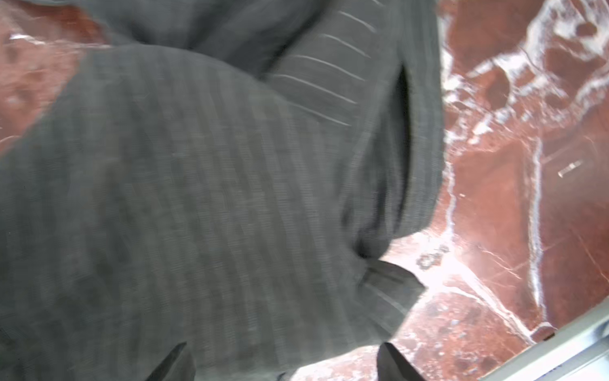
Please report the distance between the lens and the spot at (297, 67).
about 15.2 cm

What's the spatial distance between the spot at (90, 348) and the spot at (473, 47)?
about 30.4 cm

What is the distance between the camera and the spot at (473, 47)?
about 20.8 cm

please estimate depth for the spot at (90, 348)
about 13.8 cm

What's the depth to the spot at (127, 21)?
about 16.6 cm

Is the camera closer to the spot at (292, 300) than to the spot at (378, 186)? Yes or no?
yes

